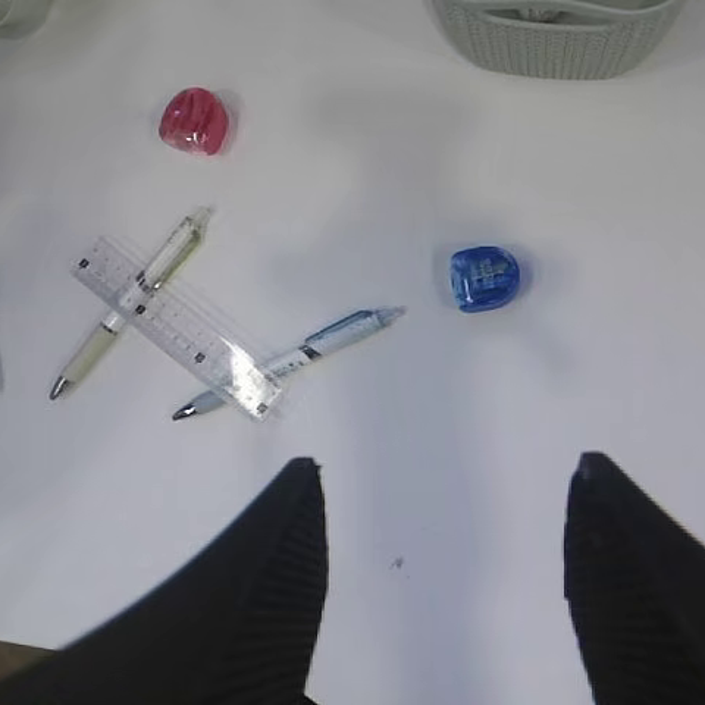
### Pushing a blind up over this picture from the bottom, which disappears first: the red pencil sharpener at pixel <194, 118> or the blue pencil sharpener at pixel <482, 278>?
The blue pencil sharpener.

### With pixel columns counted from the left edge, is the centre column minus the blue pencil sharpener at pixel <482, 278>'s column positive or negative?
Negative.

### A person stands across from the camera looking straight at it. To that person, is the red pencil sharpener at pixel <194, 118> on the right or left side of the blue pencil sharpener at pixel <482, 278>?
Right.

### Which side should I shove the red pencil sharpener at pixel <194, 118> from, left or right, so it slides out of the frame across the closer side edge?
Right.

